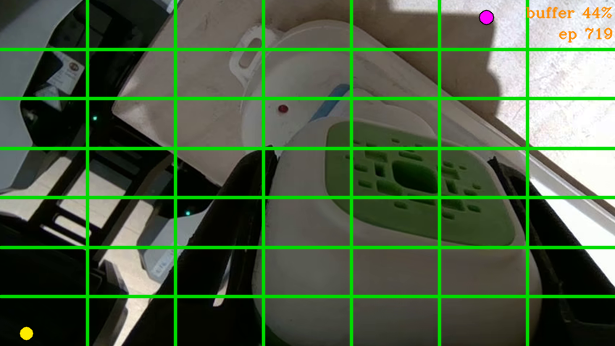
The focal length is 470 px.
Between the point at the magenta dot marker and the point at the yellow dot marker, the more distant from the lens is the point at the yellow dot marker.
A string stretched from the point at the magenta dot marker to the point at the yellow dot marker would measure 13.6 inches.
